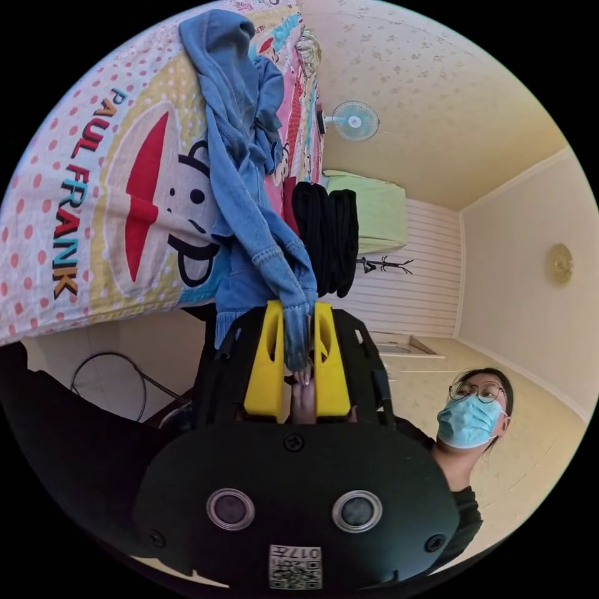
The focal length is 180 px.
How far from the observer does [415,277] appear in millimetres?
2224

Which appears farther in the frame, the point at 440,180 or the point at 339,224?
the point at 440,180

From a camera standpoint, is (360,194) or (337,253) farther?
(360,194)

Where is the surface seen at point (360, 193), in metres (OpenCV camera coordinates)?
(0.707, -1.375, 1.829)

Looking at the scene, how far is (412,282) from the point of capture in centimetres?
224.1

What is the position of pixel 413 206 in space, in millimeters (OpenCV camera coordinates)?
(1651, -1490, 2064)

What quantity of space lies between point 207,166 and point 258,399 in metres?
0.247

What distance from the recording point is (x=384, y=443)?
0.045 meters

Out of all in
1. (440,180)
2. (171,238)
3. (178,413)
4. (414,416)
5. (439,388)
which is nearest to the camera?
(171,238)

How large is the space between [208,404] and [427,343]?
267.5 cm

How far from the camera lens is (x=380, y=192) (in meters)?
1.821

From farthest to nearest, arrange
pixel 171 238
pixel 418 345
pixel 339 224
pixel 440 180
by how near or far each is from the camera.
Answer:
1. pixel 418 345
2. pixel 440 180
3. pixel 339 224
4. pixel 171 238

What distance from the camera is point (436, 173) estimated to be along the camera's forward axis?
1346 mm

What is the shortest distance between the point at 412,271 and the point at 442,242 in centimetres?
73.4

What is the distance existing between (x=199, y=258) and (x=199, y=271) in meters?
0.018

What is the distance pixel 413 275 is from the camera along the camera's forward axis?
222.1cm

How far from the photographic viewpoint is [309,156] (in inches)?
29.32

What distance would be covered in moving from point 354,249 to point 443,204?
2.798 meters

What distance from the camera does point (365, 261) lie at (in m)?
2.161

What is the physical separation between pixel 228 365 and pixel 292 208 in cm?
51.1

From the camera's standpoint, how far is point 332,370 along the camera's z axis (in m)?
0.077

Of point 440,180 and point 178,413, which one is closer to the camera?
point 178,413

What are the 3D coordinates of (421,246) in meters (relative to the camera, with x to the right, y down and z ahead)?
(1.726, -0.869, 2.143)
